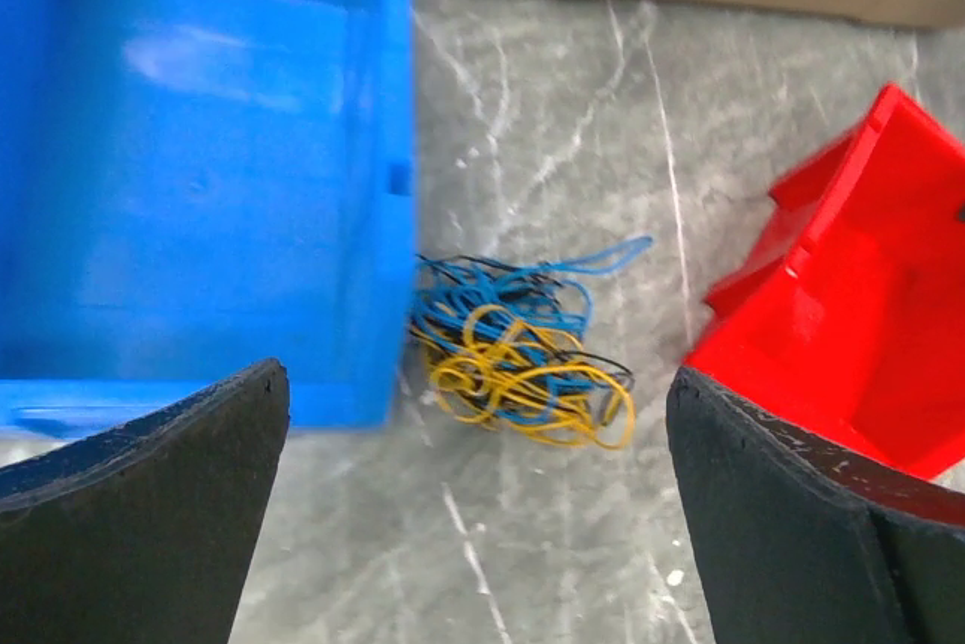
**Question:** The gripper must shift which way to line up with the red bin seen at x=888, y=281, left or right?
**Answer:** Right.

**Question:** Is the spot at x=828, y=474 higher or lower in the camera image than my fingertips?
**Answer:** Lower.

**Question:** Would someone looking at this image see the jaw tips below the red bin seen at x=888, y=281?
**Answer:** Yes.

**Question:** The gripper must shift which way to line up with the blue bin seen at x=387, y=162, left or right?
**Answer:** Left.

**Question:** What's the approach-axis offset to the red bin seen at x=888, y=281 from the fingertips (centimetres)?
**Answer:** About 17.9 centimetres.

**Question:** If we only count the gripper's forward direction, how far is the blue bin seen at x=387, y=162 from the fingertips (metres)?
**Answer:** About 0.076 metres.

